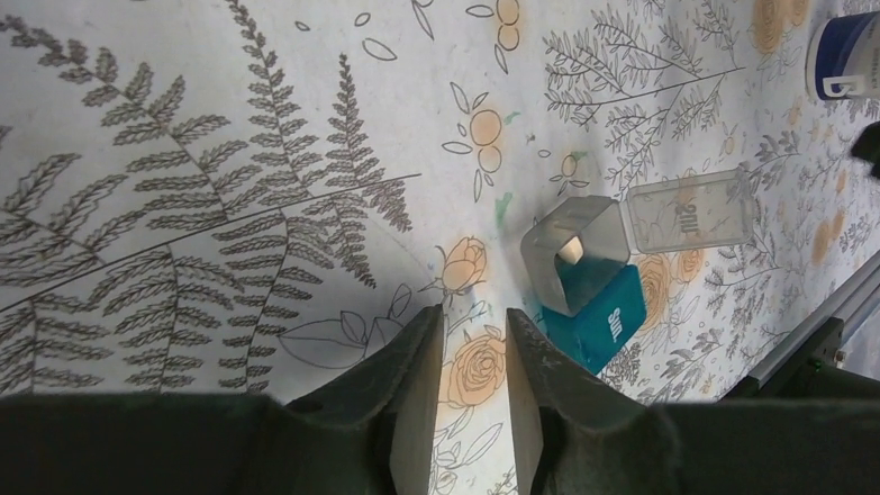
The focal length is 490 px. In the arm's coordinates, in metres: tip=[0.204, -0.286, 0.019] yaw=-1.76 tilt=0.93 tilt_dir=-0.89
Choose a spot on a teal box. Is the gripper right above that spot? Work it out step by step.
Teal box: pixel (590, 335)
Going straight down, the gripper lands at: (451, 309)
Offset right in the picture ~ 0.042 m
Offset up in the picture ~ -0.013 m
Picture right, in the arm's axes = (cos(yaw), sin(yaw)) = (cos(-1.76), sin(-1.76)) = (-0.188, -0.982)
Picture up, in the arm's axes = (-sin(yaw), cos(yaw)) = (0.982, -0.188)
Move = offset right * picture right + offset up * picture up = 0.042 * (-0.188, -0.982) + (-0.013) * (0.982, -0.188) = (-0.021, -0.039) m
Target = tip + move = (0.204, -0.286) + (-0.021, -0.039) = (0.183, -0.325) m
Length of the move = sqrt((-0.021)**2 + (-0.039)**2) = 0.044 m
Lined up (within 0.02 m)? 0.044 >= 0.02, so no
